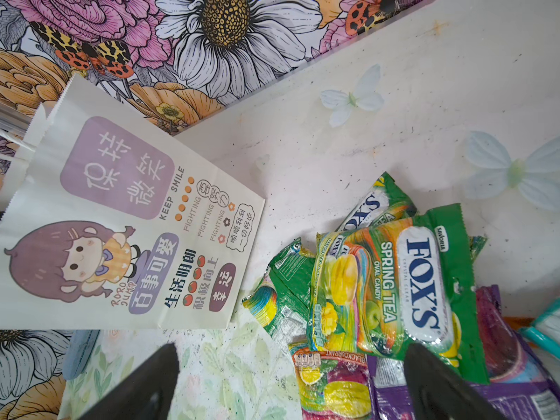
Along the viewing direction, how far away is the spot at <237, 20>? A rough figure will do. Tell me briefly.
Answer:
I'd estimate 431 millimetres.
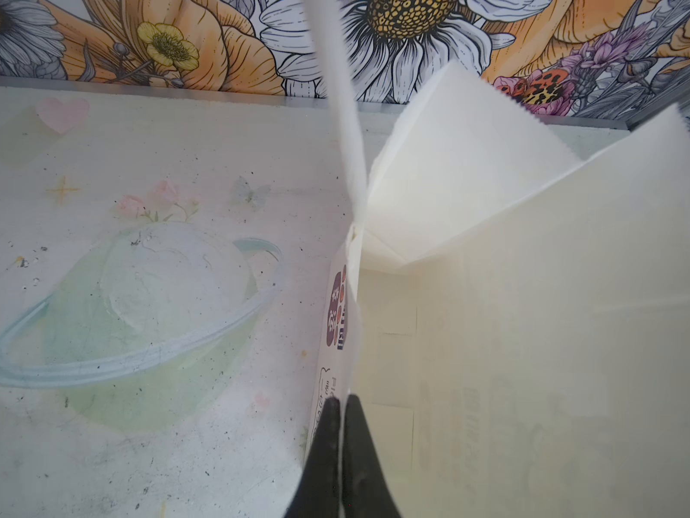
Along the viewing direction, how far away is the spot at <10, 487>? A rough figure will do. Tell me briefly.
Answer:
I'd estimate 245 millimetres.
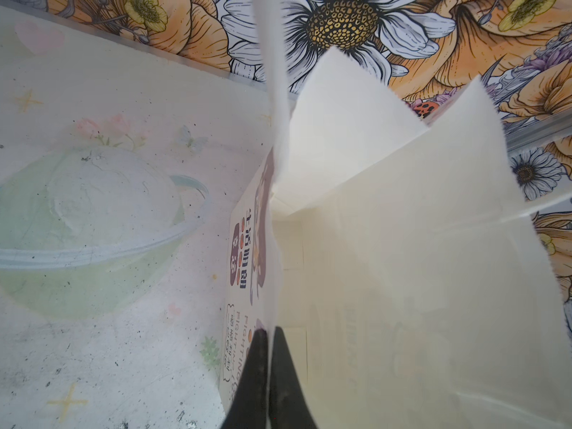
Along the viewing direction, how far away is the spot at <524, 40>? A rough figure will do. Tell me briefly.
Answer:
I'd estimate 407 millimetres.
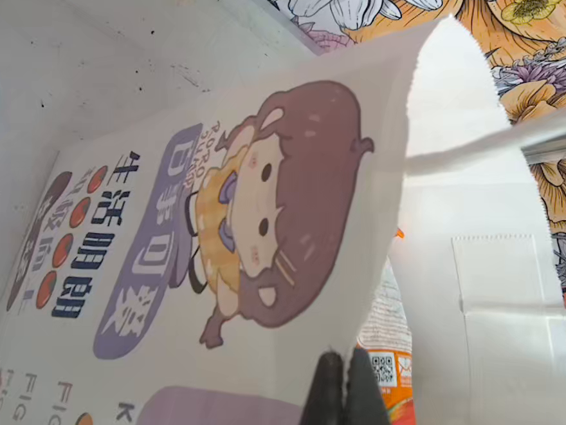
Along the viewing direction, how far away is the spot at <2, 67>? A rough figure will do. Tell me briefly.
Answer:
I'd estimate 289 millimetres.
